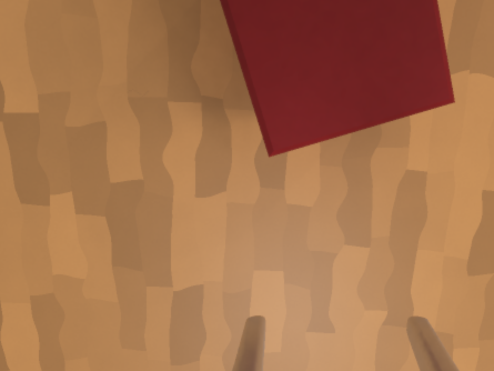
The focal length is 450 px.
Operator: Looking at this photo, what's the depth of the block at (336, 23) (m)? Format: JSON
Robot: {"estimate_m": 0.081}
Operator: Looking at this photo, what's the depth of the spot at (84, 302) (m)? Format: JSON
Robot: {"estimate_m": 0.136}
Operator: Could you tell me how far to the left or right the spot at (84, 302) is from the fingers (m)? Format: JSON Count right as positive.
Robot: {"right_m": -0.071}
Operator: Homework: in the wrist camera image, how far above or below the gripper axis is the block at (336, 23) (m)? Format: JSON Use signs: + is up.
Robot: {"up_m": 0.059}
